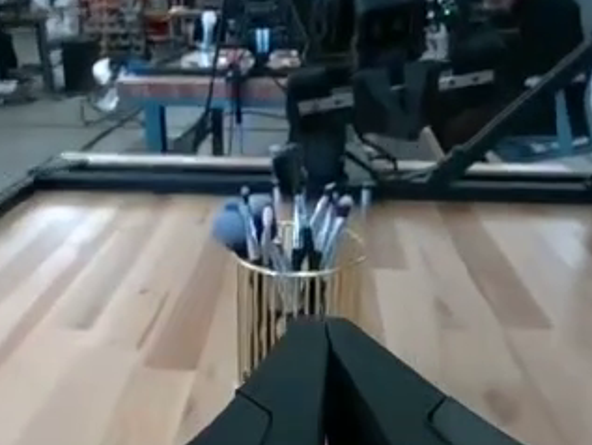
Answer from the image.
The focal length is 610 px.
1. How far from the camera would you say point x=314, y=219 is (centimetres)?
35.6 cm
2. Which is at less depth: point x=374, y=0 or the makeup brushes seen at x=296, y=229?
the makeup brushes seen at x=296, y=229
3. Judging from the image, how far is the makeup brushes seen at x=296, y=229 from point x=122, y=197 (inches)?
17.7 in
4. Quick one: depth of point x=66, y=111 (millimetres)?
4823 mm
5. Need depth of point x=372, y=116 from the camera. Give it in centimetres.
52.4 cm
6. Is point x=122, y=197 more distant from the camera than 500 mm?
yes
